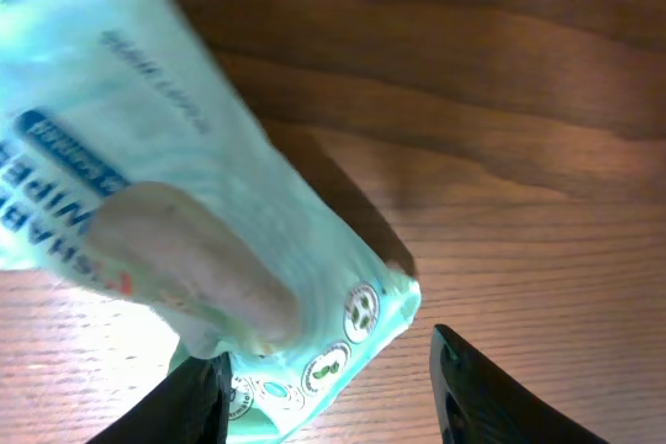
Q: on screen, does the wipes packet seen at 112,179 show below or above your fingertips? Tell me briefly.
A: The wipes packet seen at 112,179 appears above the fingertips in the 2D image.
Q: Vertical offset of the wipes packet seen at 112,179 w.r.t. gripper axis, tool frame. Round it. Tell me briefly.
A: Approximately 5 cm up.
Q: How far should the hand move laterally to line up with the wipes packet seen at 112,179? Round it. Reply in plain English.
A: 4 cm left to line up with the wipes packet seen at 112,179.
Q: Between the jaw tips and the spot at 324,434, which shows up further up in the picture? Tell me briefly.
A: The jaw tips are further up in the picture.
